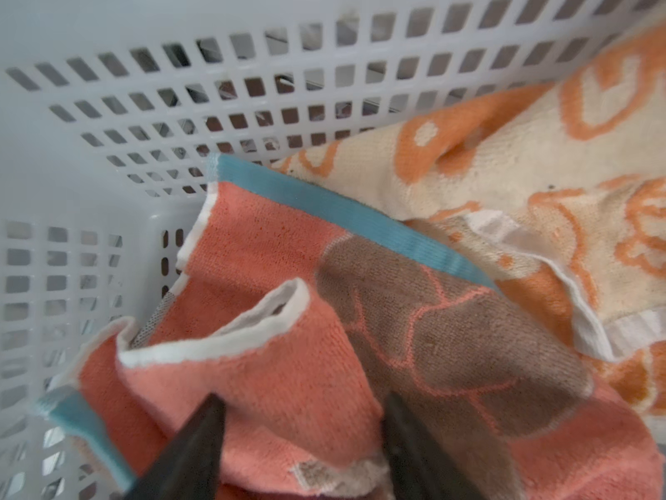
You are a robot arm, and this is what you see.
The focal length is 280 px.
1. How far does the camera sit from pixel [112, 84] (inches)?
3.5 inches
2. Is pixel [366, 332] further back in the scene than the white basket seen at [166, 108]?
Yes
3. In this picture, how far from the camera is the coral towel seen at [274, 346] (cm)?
8.1 centimetres
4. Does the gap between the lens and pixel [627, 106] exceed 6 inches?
No
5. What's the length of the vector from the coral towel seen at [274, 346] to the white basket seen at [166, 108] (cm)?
9.1 centimetres
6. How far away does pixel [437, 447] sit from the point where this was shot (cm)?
7.2 centimetres
